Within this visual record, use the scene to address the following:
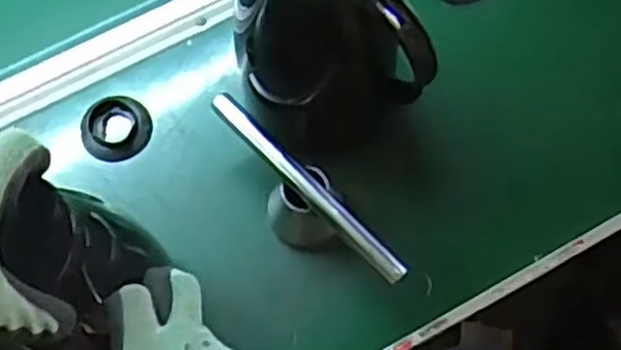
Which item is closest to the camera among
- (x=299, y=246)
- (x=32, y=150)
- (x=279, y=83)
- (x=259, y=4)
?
(x=32, y=150)

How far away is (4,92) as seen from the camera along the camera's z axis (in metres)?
0.660

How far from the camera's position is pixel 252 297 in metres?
0.643

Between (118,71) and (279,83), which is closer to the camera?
(279,83)

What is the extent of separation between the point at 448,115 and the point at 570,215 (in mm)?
138

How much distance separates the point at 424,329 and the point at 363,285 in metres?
0.061

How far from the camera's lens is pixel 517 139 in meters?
0.675

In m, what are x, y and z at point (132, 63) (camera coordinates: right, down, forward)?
(-0.157, -0.098, 0.674)

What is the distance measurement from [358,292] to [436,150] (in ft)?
0.467

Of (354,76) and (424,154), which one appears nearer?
(354,76)

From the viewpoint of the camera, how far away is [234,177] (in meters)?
0.654

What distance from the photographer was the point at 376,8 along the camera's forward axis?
19.32 inches

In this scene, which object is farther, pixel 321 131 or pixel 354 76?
pixel 321 131

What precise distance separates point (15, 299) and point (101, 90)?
33.5 centimetres

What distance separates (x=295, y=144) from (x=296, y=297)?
12.8 centimetres

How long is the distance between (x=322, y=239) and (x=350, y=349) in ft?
0.302

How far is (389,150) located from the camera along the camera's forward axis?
25.91 inches

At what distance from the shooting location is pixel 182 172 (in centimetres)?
65.9

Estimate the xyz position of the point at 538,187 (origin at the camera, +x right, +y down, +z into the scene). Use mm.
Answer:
(193, 10, 648)

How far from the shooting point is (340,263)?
0.641 metres

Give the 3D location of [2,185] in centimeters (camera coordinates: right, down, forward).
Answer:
(-14.2, 0.5, 35.3)

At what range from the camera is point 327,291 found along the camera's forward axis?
2.085 feet

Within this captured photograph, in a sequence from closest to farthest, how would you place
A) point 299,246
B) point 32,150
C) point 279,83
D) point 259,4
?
point 32,150 → point 259,4 → point 279,83 → point 299,246
